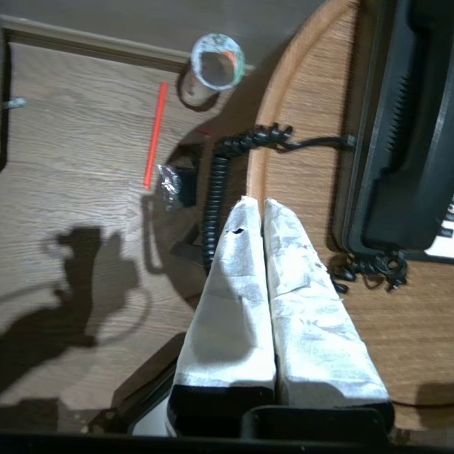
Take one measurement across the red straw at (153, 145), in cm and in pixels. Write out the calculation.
Real span ≈ 24.2 cm
Opposite edges: (146, 188), (164, 81)
Apparent span = √((164 - 146)² + (188 - 81)²) = 109 px
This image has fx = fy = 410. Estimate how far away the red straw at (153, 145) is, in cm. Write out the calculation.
Distance from the camera = focal length · real span / apparent span = 410 · 24.2 / 109 = 91.0 cm
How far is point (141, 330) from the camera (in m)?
0.891
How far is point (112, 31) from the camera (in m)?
0.753
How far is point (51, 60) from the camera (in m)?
0.823
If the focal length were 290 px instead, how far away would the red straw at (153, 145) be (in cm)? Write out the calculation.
Distance from the camera = focal length · real span / apparent span = 290 · 24.2 / 109 = 64.4 cm
